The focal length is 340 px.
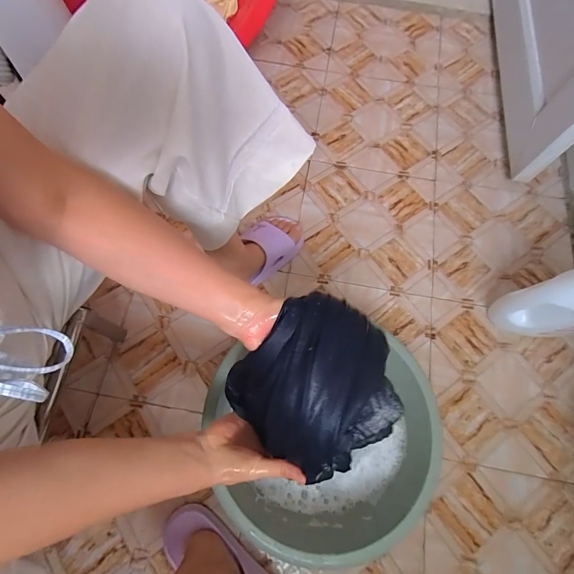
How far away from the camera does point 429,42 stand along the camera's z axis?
0.94 m

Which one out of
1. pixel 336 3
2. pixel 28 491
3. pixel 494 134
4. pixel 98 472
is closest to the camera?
pixel 28 491

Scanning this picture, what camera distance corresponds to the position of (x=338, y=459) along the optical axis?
333 millimetres

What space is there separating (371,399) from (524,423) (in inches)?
18.08

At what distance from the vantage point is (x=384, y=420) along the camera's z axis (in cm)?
33.9

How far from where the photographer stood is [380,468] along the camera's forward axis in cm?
53.4

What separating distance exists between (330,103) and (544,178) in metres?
0.55

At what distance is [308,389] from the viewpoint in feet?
1.09

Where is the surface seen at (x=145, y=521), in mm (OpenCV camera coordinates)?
(-231, 383, 549)

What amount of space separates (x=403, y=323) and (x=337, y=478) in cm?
30.9

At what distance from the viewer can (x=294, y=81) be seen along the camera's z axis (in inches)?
34.53

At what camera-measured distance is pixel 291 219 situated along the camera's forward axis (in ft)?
2.40

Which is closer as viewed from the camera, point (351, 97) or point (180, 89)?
point (180, 89)

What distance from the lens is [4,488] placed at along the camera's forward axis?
25.7cm

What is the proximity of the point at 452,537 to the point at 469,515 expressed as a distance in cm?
4.5

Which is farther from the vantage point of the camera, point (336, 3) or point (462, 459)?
point (336, 3)

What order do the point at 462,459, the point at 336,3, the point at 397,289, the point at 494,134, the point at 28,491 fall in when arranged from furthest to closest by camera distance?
the point at 336,3, the point at 494,134, the point at 397,289, the point at 462,459, the point at 28,491

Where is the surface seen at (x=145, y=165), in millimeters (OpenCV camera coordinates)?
(-145, -125, 345)

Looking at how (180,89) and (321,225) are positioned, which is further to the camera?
(321,225)

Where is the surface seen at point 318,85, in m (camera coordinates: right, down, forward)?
(0.082, -0.530, 0.883)

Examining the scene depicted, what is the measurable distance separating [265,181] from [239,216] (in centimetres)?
6.6

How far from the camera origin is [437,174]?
2.597 feet

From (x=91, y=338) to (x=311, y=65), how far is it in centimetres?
85.4
